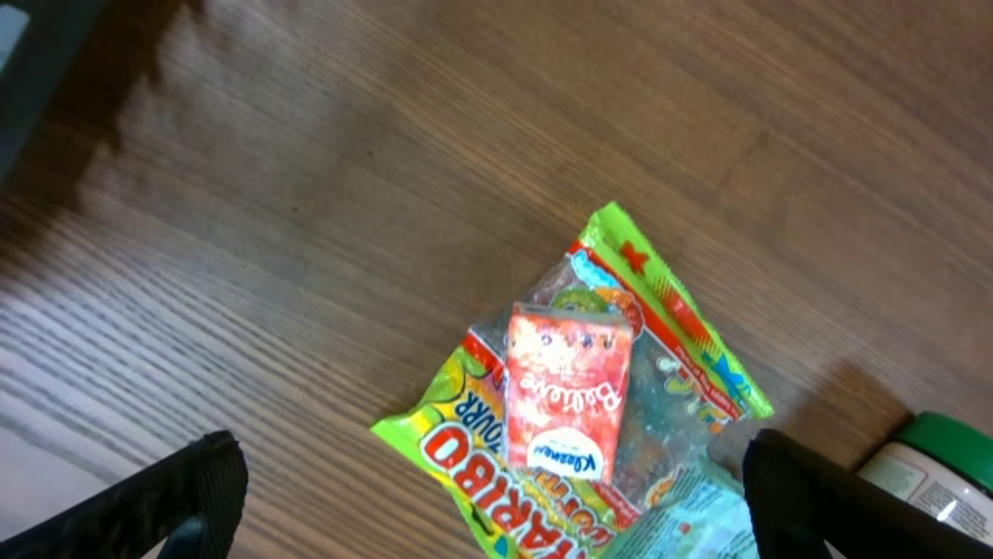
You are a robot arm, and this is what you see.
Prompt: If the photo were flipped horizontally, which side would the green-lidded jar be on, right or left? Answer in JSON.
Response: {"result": "left"}

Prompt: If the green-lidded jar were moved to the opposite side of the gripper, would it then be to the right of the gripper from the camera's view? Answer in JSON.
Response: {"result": "no"}

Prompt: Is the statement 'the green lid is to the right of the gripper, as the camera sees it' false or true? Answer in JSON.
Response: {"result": "true"}

